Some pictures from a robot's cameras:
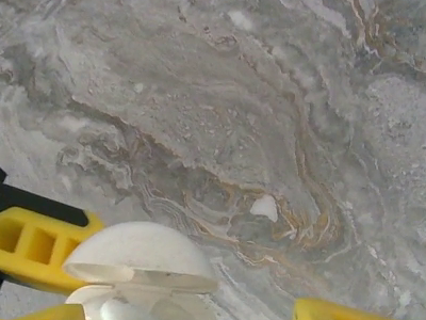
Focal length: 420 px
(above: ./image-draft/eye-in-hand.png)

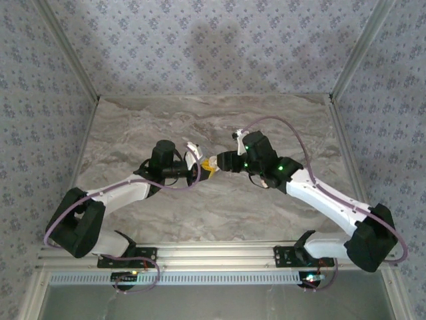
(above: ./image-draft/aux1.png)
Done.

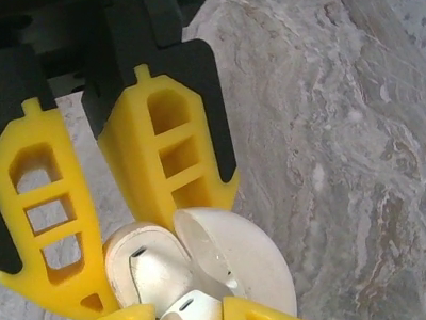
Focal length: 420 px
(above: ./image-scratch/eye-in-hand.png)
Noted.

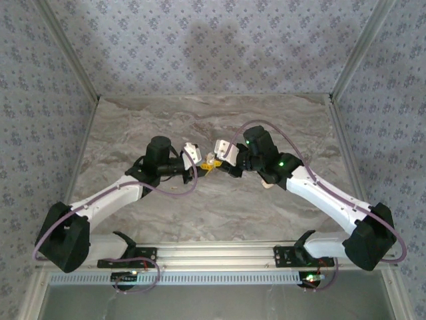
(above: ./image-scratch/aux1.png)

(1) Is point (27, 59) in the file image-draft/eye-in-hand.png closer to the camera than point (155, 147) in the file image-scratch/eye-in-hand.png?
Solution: no
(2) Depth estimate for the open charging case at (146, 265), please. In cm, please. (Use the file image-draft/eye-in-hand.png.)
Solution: 12.0
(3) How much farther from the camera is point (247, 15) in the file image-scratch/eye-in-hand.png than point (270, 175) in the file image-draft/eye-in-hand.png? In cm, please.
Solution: 20.9
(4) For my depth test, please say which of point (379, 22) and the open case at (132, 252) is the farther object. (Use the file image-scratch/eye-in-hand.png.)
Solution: point (379, 22)
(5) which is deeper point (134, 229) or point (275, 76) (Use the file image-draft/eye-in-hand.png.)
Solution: point (275, 76)
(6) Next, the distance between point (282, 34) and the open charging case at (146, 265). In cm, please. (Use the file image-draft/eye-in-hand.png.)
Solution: 28.5
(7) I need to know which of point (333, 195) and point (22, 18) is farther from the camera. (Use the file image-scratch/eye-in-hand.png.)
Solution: point (333, 195)
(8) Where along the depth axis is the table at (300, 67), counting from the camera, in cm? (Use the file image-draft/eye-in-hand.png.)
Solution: 33.8
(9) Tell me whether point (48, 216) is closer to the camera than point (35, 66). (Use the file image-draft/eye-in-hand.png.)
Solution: yes
